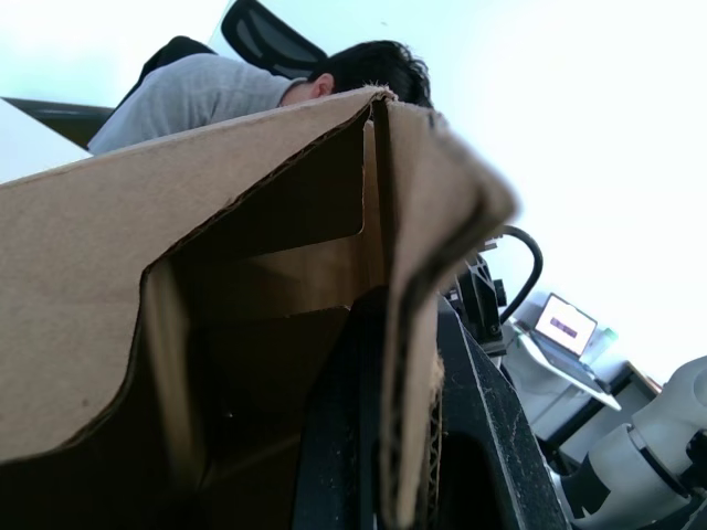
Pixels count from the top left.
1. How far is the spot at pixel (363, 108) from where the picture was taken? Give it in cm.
7.0 cm
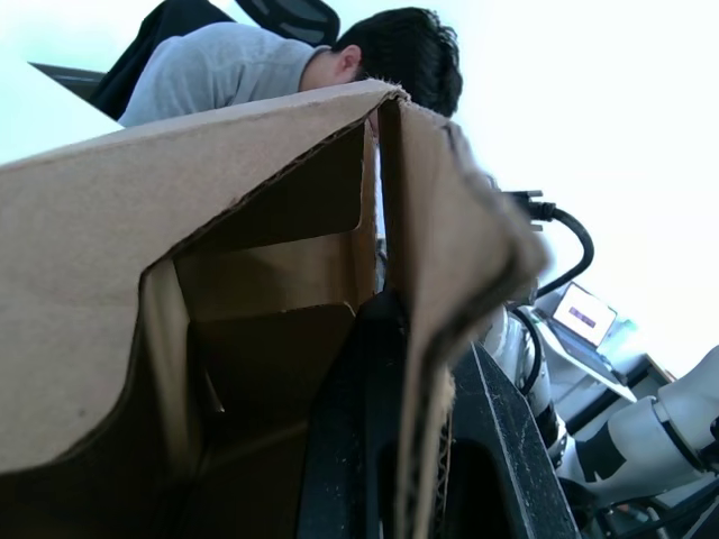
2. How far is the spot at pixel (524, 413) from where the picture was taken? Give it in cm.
6.5 cm
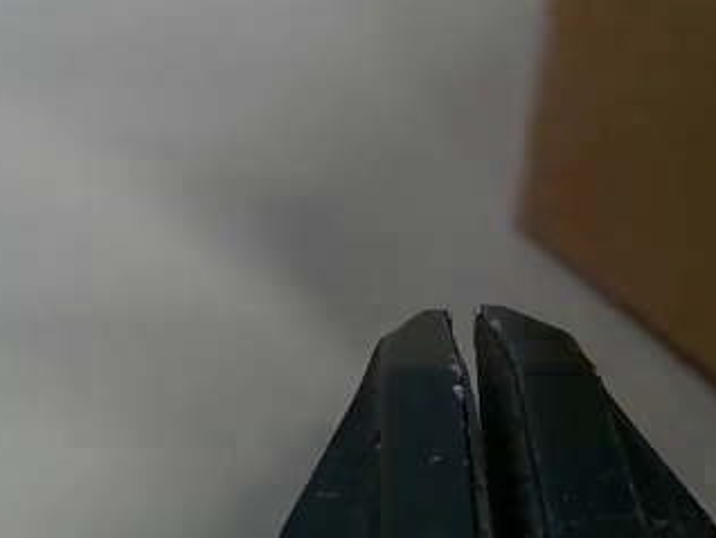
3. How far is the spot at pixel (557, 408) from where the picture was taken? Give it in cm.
7.2 cm
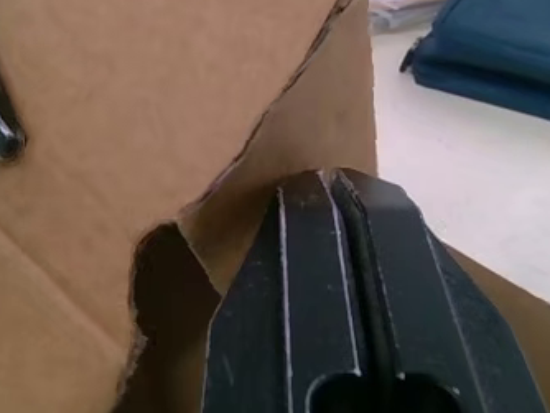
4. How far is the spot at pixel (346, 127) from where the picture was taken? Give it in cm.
10.4 cm
